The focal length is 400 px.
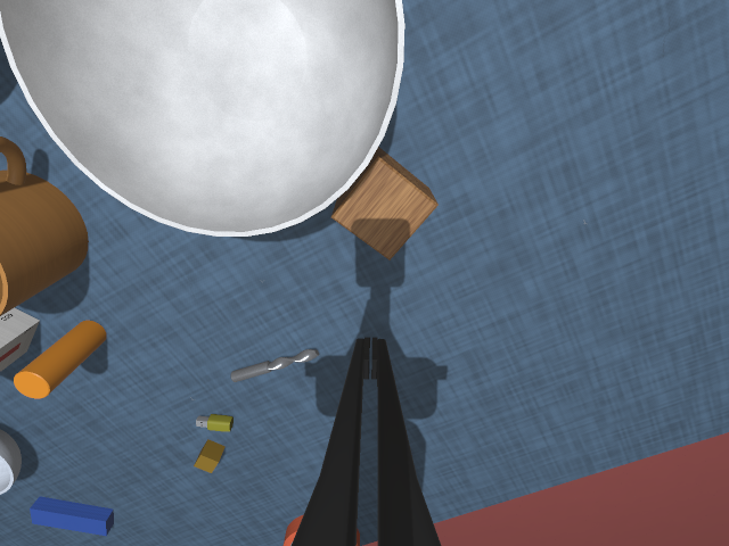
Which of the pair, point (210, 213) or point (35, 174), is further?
point (35, 174)

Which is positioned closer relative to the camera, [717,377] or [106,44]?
[106,44]

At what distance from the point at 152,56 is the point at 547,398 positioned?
0.425 m

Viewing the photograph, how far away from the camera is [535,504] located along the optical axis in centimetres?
142.4

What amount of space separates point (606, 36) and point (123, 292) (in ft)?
1.340

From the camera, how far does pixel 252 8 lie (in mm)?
247

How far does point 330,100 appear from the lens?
260mm

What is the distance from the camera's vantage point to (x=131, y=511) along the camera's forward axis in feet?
1.531

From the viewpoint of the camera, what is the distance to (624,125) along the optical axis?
27.6 centimetres

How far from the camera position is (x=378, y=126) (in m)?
0.211

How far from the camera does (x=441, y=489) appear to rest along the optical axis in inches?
17.34

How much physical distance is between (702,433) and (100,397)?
1.971ft

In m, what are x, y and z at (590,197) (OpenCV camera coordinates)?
(0.170, -0.057, 0.298)

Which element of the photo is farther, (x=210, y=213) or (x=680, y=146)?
(x=680, y=146)

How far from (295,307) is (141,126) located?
0.174 m

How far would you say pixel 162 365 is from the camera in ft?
1.226

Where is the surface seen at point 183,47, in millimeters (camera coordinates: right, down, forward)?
(-117, -146, 256)
